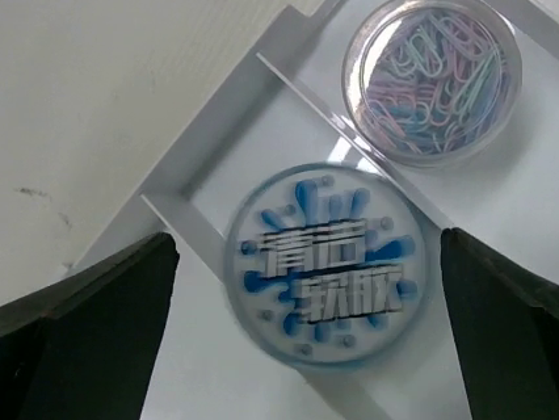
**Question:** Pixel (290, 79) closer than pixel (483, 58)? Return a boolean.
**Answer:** False

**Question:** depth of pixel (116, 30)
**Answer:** Around 27.5 centimeters

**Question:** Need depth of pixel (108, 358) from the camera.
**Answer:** Around 11.1 centimeters

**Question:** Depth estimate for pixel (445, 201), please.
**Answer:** Around 20.9 centimeters

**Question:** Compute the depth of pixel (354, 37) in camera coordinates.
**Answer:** Around 18.2 centimeters

